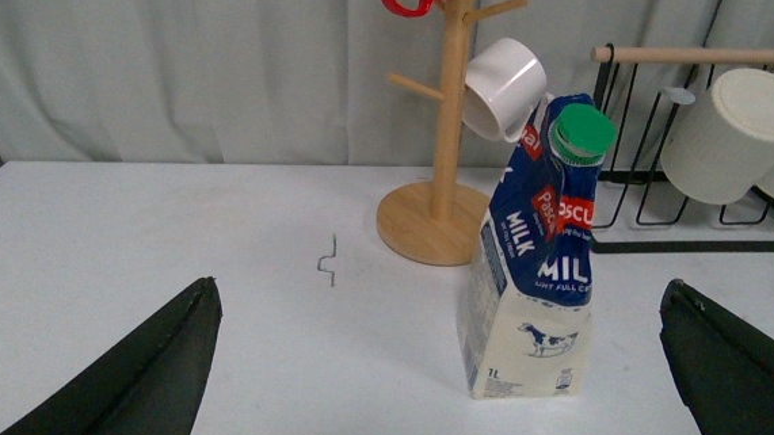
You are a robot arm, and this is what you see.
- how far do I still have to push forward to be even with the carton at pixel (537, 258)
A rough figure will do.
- It's 15 cm.
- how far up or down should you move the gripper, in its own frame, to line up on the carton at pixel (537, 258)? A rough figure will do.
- Move the gripper 11 cm down.
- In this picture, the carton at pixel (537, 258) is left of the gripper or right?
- It's right for the carton at pixel (537, 258).
